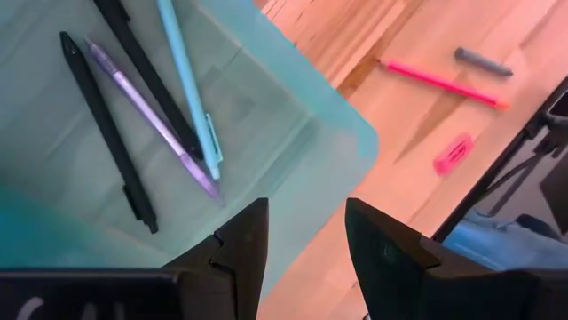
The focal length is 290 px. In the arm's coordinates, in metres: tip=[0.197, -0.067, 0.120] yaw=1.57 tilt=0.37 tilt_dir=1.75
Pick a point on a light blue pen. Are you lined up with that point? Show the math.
Light blue pen: at (201, 118)
Spot straight below the gripper: (238, 141)
Gap right in the picture: about -0.028 m
Gap up in the picture: about 0.022 m
Picture right, in the arm's axes = (cos(yaw), sin(yaw)) = (cos(1.57), sin(1.57)) = (0.001, 1.000)
Picture up, in the arm's axes = (-sin(yaw), cos(yaw)) = (-1.000, 0.001)
Move = gap right * picture right + gap up * picture up = -0.028 * (0.001, 1.000) + 0.022 * (-1.000, 0.001) = (-0.022, -0.028) m
Goal = tip + move = (0.197, -0.067) + (-0.022, -0.028) = (0.175, -0.095) m
Length of the move = sqrt((-0.022)^2 + (-0.028)^2) = 0.036 m
Lined up (within 0.02 m)? 0.036 >= 0.02, so no
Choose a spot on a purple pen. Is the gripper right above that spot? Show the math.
Purple pen: at (99, 54)
Spot straight below the gripper: (238, 141)
Gap right in the picture: about -0.087 m
Gap up in the picture: about 0.066 m
Picture right, in the arm's axes = (cos(yaw), sin(yaw)) = (cos(1.57), sin(1.57)) = (0.001, 1.000)
Picture up, in the arm's axes = (-sin(yaw), cos(yaw)) = (-1.000, 0.001)
Move = gap right * picture right + gap up * picture up = -0.087 * (0.001, 1.000) + 0.066 * (-1.000, 0.001) = (-0.066, -0.087) m
Goal = tip + move = (0.197, -0.067) + (-0.066, -0.087) = (0.131, -0.154) m
Length of the move = sqrt((-0.066)^2 + (-0.087)^2) = 0.109 m
Lined up (within 0.02 m)? 0.109 >= 0.02, so no
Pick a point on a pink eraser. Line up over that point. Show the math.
Pink eraser: at (448, 159)
Spot straight below the gripper: (238, 141)
Gap right in the picture: about 0.232 m
Gap up in the picture: about -0.038 m
Picture right, in the arm's axes = (cos(yaw), sin(yaw)) = (cos(1.57), sin(1.57)) = (0.001, 1.000)
Picture up, in the arm's axes = (-sin(yaw), cos(yaw)) = (-1.000, 0.001)
Move = gap right * picture right + gap up * picture up = 0.232 * (0.001, 1.000) + (-0.038) * (-1.000, 0.001) = (0.038, 0.232) m
Goal = tip + move = (0.197, -0.067) + (0.038, 0.232) = (0.235, 0.165) m
Length of the move = sqrt(0.038^2 + 0.232^2) = 0.235 m
Lined up to begin with (within 0.02 m)? 0.235 >= 0.02, so no
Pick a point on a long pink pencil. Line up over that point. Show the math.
Long pink pencil: at (395, 67)
Spot straight below the gripper: (238, 141)
Gap right in the picture: about 0.146 m
Gap up in the picture: about 0.059 m
Picture right, in the arm's axes = (cos(yaw), sin(yaw)) = (cos(1.57), sin(1.57)) = (0.001, 1.000)
Picture up, in the arm's axes = (-sin(yaw), cos(yaw)) = (-1.000, 0.001)
Move = gap right * picture right + gap up * picture up = 0.146 * (0.001, 1.000) + 0.059 * (-1.000, 0.001) = (-0.059, 0.146) m
Goal = tip + move = (0.197, -0.067) + (-0.059, 0.146) = (0.138, 0.079) m
Length of the move = sqrt((-0.059)^2 + 0.146^2) = 0.157 m
Lined up to begin with (within 0.02 m)? 0.157 >= 0.02, so no
